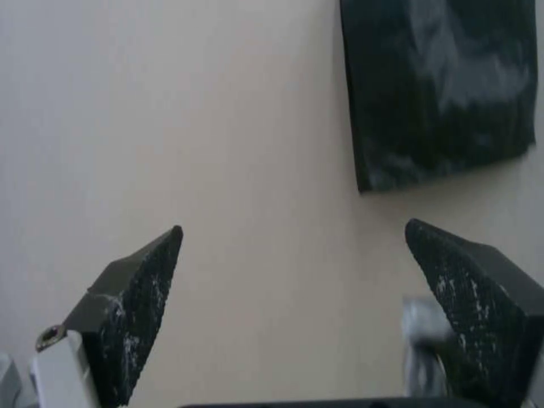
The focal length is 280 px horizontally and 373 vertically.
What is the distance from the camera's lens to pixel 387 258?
1.679 feet

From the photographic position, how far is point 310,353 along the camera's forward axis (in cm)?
55.0

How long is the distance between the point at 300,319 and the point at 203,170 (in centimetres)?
27.8

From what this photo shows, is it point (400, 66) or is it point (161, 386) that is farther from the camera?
point (161, 386)

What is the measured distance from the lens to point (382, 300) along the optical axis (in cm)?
52.7

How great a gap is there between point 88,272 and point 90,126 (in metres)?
0.206

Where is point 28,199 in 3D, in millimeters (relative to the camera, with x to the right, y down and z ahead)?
(-436, -9, 489)

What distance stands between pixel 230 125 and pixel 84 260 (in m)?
0.336

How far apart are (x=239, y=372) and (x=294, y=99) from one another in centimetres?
41.3

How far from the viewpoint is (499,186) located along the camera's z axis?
0.477 m

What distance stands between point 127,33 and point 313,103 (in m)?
0.307

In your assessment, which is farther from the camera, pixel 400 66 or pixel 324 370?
pixel 324 370

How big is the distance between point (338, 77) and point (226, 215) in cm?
25.6

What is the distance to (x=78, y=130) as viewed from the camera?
0.463 m

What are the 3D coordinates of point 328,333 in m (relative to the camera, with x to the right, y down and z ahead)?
(0.111, 0.186, 0.541)

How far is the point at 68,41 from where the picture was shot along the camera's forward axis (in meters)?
0.434

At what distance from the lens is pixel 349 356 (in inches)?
21.68

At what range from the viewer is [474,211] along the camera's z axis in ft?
1.609

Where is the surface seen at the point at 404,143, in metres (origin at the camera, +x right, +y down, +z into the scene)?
(0.206, -0.073, 0.428)

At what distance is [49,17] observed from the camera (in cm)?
42.8
